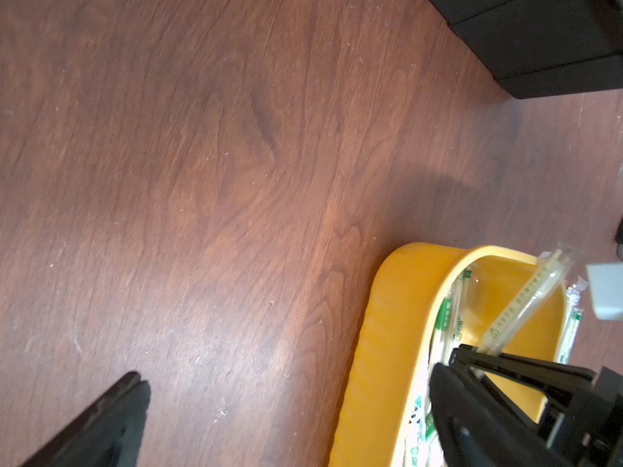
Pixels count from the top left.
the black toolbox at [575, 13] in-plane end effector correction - Right: 7 inches; up: 4 inches
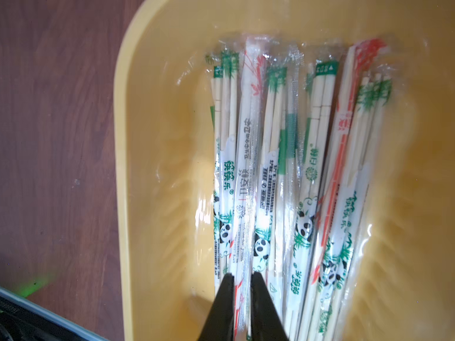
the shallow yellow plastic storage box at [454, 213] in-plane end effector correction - Right: 4 inches; up: 1 inch
